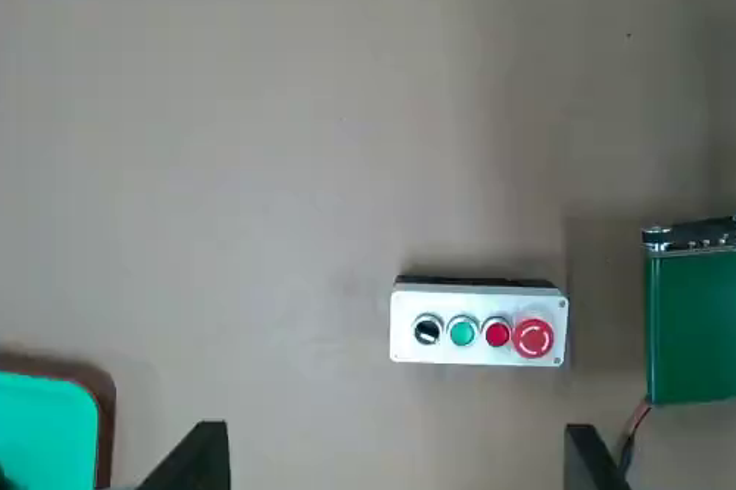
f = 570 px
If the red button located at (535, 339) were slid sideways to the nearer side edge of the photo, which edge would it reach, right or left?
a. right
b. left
a
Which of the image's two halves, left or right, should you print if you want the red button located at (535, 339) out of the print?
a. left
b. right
a
